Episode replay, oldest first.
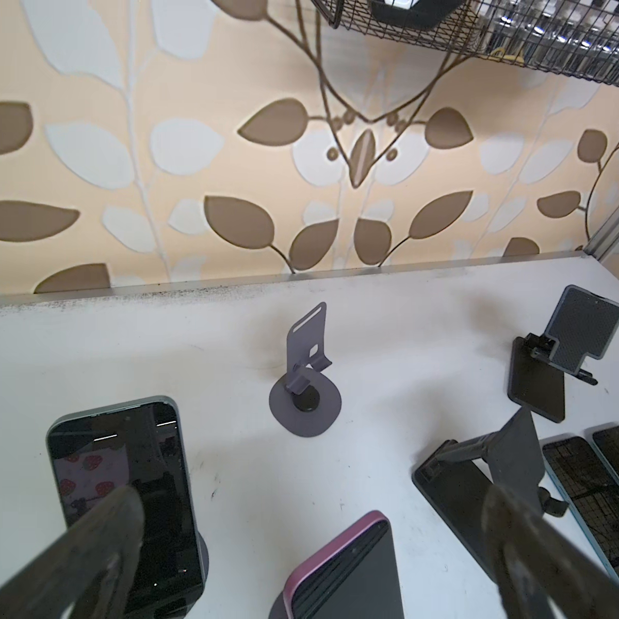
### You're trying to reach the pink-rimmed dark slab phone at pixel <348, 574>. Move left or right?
I'd say right.

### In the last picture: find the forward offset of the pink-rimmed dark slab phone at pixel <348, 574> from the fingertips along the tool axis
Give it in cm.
That'd be 5.0 centimetres.

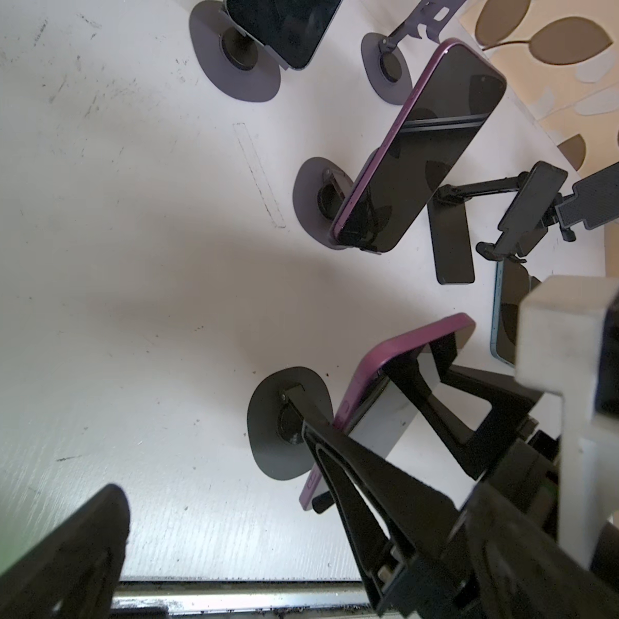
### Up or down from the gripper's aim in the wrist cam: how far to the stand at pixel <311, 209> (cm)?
Move 2.0 centimetres up.

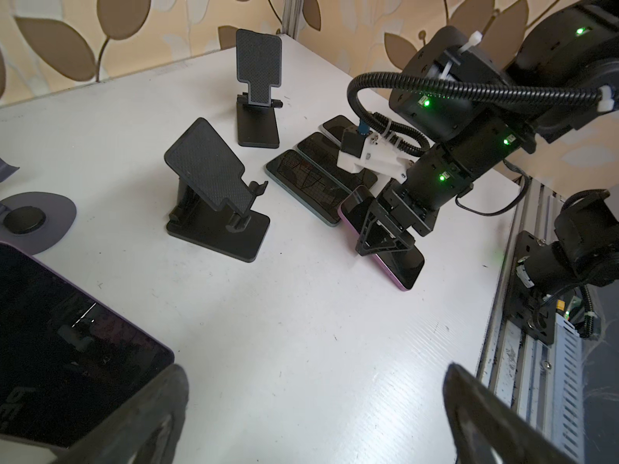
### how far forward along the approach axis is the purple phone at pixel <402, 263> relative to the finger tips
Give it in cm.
25.0 centimetres in the pointing direction.

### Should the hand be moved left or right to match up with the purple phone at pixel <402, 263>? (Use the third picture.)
The answer is right.

